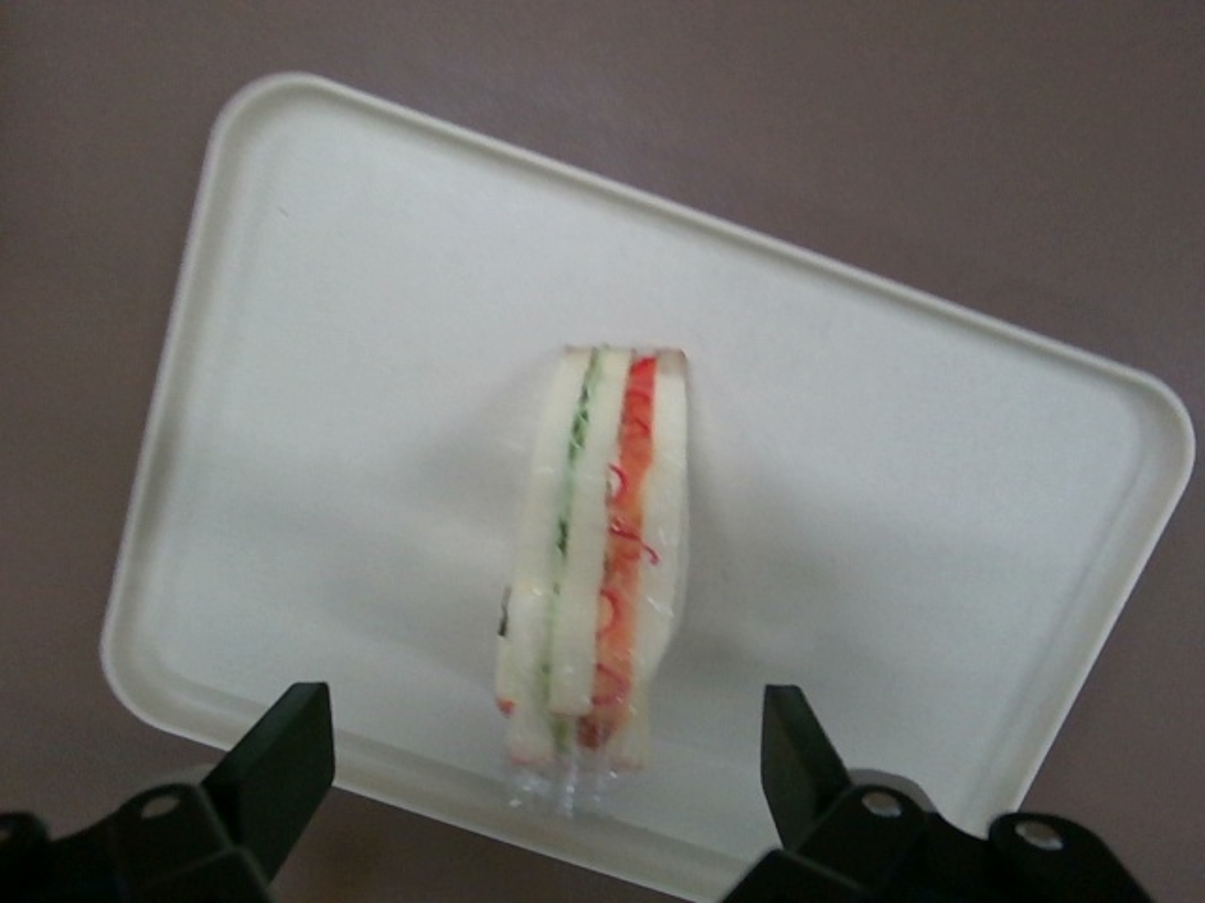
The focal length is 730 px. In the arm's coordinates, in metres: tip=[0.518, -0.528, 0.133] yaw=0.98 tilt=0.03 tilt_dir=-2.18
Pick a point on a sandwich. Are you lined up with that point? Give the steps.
Sandwich: at (594, 565)
Going straight down, the gripper lands at: (574, 592)
Gap right in the image ≈ 0.006 m
Gap up in the image ≈ 0.008 m
Image right, in the arm's axes = (cos(yaw), sin(yaw)) = (cos(0.98), sin(0.98)) = (0.557, 0.830)
Image up, in the arm's axes = (-sin(yaw), cos(yaw)) = (-0.830, 0.557)
Move = gap right × image right + gap up × image up = 0.006 × (0.557, 0.830) + 0.008 × (-0.830, 0.557) = (-0.003, 0.009) m
Target = tip + move = (0.518, -0.528) + (-0.003, 0.009) = (0.515, -0.519) m
Length of the move = √((-0.003)² + 0.009²) = 0.009 m
Lined up (within 0.02 m)? 0.009 < 0.02, so yes
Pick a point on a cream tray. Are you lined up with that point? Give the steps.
Cream tray: at (942, 490)
Going straight down, the gripper lands at: (574, 592)
Gap right in the image ≈ 0.139 m
Gap up in the image ≈ 0.019 m
Image right, in the arm's axes = (cos(yaw), sin(yaw)) = (cos(0.98), sin(0.98)) = (0.557, 0.830)
Image up, in the arm's axes = (-sin(yaw), cos(yaw)) = (-0.830, 0.557)
Move = gap right × image right + gap up × image up = 0.139 × (0.557, 0.830) + 0.019 × (-0.830, 0.557) = (0.062, 0.126) m
Target = tip + move = (0.518, -0.528) + (0.062, 0.126) = (0.580, -0.402) m
Length of the move = √(0.062² + 0.126²) = 0.140 m
Lined up (within 0.02 m)? 0.140 ≥ 0.02, so no
